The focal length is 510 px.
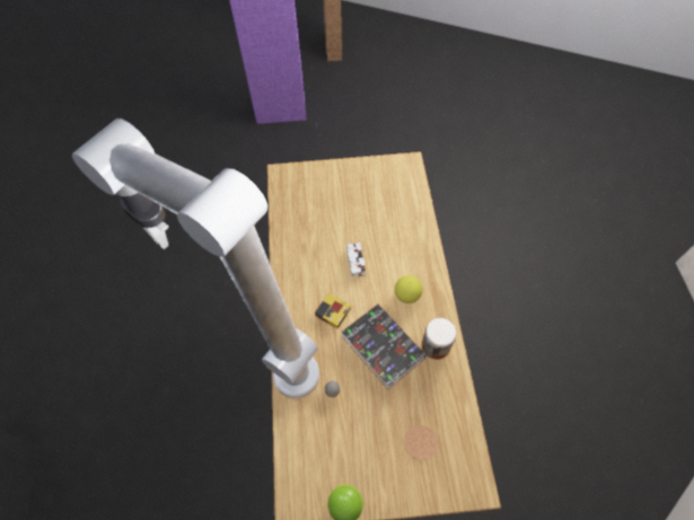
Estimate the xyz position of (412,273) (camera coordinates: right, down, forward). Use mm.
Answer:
(197, 41, 1546)

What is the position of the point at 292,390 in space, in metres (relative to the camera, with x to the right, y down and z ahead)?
(-0.141, 0.341, 1.333)

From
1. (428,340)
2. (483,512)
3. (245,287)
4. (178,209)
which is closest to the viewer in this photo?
(178,209)

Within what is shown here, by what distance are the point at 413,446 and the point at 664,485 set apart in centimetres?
119.9

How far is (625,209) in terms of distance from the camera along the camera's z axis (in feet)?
8.208

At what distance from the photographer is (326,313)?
1451mm

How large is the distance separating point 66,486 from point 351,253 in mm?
1405

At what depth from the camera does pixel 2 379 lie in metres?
2.105

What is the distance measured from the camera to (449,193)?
2.565 m

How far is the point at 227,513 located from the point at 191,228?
4.754ft

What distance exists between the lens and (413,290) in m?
1.438

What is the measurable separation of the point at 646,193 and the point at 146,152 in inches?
97.83

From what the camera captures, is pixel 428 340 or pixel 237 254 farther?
pixel 428 340

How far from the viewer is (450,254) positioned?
2.384 metres

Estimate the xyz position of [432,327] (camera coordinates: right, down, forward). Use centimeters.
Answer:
(22.4, 17.7, 133.9)

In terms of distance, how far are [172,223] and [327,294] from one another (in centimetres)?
131.8

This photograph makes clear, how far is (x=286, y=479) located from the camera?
125.6 cm

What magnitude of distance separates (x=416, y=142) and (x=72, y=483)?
2.186 metres

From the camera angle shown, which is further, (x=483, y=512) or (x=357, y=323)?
(x=483, y=512)

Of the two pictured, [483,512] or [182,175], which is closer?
[182,175]

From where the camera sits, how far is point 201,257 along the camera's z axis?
7.846 feet

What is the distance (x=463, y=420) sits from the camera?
1324mm

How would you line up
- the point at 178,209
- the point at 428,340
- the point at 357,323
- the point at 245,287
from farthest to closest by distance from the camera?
the point at 357,323 → the point at 428,340 → the point at 245,287 → the point at 178,209
